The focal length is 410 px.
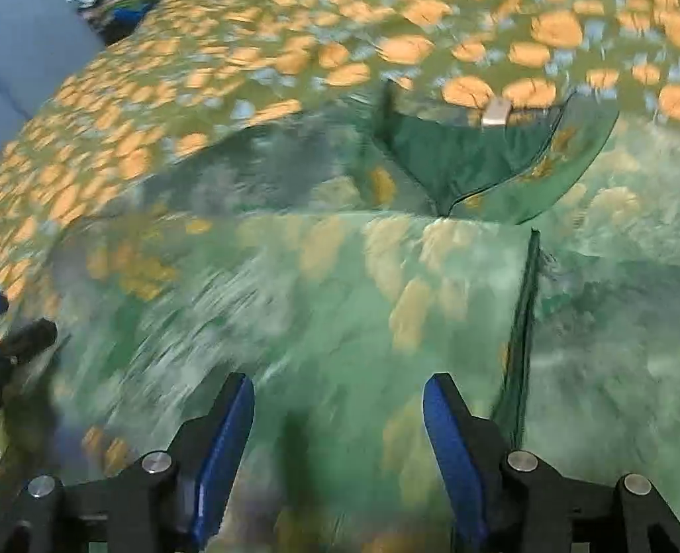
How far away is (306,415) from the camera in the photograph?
16.4 cm

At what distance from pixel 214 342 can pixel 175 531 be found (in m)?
0.140

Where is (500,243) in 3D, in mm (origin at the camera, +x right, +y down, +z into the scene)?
(66, -14, 160)

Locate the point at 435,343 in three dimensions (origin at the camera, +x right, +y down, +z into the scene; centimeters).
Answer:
(3.7, 2.6, 15.4)

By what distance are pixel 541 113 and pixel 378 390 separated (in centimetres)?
22.3

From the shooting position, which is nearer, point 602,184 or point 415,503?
point 415,503

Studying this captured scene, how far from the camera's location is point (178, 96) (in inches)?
18.27

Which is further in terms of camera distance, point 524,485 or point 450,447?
point 450,447

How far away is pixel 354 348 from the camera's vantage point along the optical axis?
16.8 centimetres

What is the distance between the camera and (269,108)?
0.362 metres

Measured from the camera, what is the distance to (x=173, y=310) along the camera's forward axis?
215 mm

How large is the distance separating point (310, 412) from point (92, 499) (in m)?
0.107

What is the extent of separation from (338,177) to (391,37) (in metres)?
0.242

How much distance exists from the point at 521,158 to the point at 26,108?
1822 millimetres

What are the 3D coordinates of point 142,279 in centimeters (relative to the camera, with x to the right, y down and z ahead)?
(-12.2, 0.2, 23.2)

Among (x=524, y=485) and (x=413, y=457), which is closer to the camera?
(x=524, y=485)

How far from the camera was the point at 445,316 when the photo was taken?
15.7 centimetres

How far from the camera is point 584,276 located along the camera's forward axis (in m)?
0.150

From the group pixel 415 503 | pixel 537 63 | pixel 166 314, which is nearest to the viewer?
pixel 415 503

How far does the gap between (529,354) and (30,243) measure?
21.70 inches

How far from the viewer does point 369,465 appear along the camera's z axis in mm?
145

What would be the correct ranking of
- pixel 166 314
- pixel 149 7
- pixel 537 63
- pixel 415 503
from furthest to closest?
pixel 149 7, pixel 537 63, pixel 166 314, pixel 415 503

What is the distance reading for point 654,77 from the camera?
0.757 ft
